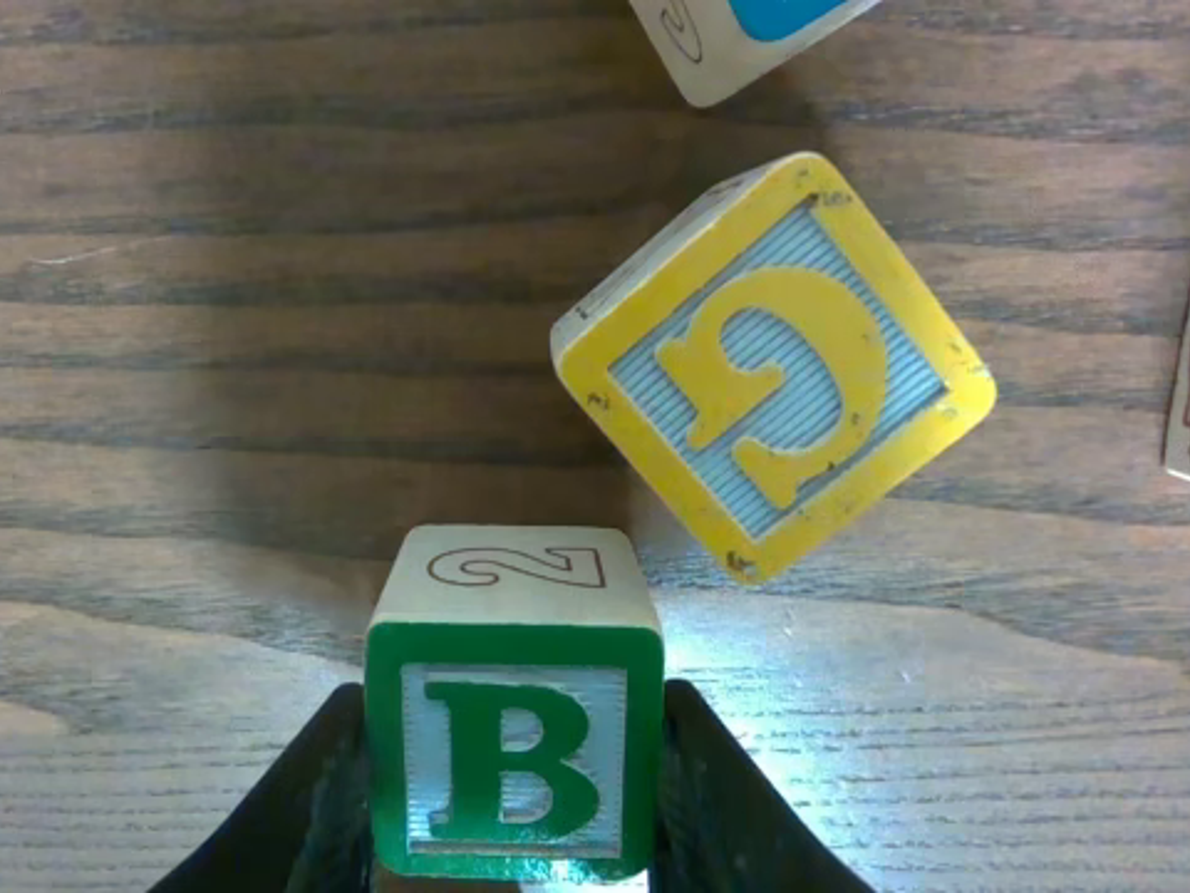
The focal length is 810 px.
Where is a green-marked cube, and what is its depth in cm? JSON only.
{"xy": [514, 633], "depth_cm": 7.8}
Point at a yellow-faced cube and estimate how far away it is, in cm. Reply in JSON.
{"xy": [772, 368], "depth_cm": 7.3}
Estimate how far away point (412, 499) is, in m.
0.109
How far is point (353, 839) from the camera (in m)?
0.086
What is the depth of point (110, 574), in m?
0.114
